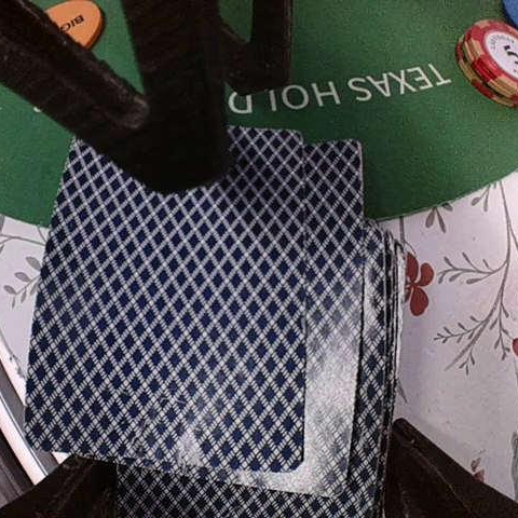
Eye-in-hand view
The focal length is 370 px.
Q: In the approach direction, what's the distance between the fingertips and the orange BIG BLIND button?
Options: 0.100 meters | 0.057 meters | 0.018 meters | 0.032 meters
A: 0.100 meters
Q: In the wrist image, what vertical offset does the orange BIG BLIND button have from the end effector's pointing axis?
Options: 0.129 meters up | 0.129 meters down
A: 0.129 meters up
Q: hmm, the orange BIG BLIND button... left of my hand or right?
Options: right | left
A: left
